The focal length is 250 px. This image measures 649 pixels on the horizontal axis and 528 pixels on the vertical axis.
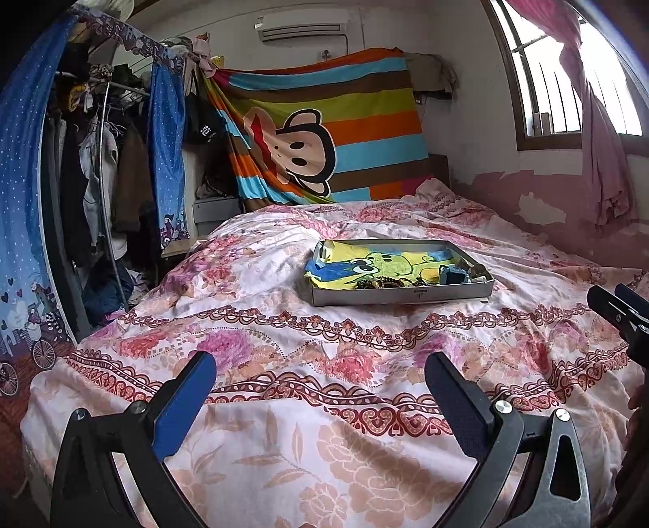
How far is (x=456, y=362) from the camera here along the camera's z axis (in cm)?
27.0

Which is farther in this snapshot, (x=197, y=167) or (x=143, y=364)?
(x=197, y=167)

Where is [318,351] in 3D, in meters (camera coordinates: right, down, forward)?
(-0.003, 0.087, 0.310)

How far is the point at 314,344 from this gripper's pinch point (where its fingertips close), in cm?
19.1

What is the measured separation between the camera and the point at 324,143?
1596mm

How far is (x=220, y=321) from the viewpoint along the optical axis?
34.6 cm

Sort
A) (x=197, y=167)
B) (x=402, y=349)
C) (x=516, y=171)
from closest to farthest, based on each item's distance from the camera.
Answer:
(x=402, y=349)
(x=516, y=171)
(x=197, y=167)

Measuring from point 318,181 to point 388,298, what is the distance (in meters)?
1.485

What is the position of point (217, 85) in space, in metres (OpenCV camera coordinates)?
(-0.725, -1.385, 1.230)

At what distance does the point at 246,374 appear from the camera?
26.6cm

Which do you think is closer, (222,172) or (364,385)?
(364,385)

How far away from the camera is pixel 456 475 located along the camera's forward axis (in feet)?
0.412

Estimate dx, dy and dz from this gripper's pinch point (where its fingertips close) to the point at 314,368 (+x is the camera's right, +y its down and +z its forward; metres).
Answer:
(-0.006, 0.054, 0.118)

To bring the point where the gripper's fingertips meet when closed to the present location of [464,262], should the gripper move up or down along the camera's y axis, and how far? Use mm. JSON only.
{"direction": "up", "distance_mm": 82}

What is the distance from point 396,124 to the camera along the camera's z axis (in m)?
1.553

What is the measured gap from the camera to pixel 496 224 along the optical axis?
98.9 cm

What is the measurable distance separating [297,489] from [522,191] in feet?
5.121

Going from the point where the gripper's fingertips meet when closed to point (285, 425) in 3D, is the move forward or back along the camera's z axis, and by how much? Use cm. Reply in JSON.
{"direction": "forward", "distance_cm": 3.0}

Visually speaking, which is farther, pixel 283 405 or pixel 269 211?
pixel 269 211

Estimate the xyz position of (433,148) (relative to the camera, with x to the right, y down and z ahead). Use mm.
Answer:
(951, -1139, 1724)

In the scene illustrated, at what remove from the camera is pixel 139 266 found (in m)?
1.155

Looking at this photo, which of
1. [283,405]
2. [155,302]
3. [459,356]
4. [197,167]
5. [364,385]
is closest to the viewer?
[283,405]

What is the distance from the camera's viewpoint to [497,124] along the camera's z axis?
1.039 meters

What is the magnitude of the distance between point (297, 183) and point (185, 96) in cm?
98.7

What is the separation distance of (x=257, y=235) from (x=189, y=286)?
0.287m

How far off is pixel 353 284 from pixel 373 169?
4.954 feet

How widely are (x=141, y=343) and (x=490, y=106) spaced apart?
200.0 centimetres
